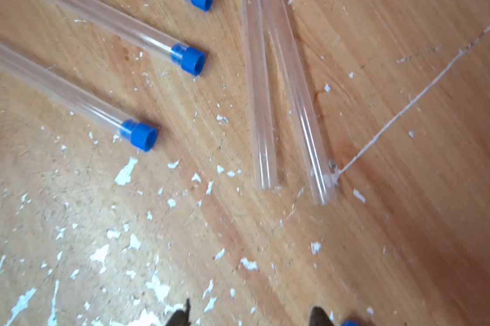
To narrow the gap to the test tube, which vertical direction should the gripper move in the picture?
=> Up.
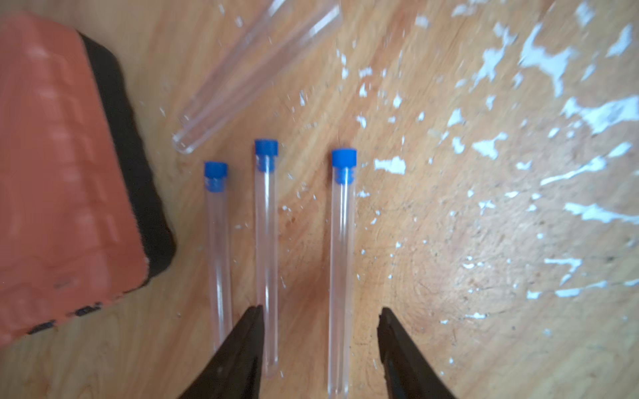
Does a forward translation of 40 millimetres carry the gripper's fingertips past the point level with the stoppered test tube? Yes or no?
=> No.
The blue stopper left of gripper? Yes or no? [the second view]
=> Yes.
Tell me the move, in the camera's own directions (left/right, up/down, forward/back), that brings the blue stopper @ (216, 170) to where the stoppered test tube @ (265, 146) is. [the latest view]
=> 38 millimetres right; 14 millimetres up; 11 millimetres back.
